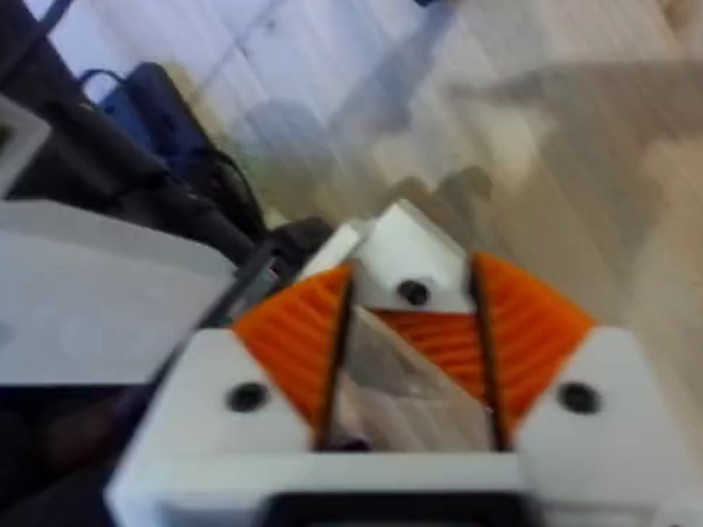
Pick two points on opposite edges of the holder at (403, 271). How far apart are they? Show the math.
True size ~ 3.9 cm
Opposite edges: (414, 205), (414, 309)
Size in pixels = 309 - 205 = 104 px
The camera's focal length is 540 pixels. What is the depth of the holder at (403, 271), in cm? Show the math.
Depth = focal length * true size / size in pixels = 540 * 3.9 / 104 = 20.2 cm
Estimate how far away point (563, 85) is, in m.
0.32
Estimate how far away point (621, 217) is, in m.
0.33
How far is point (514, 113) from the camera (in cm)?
33.3
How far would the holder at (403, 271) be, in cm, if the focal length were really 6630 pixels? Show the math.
Depth = focal length * true size / size in pixels = 6630 * 3.9 / 104 = 248.6 cm
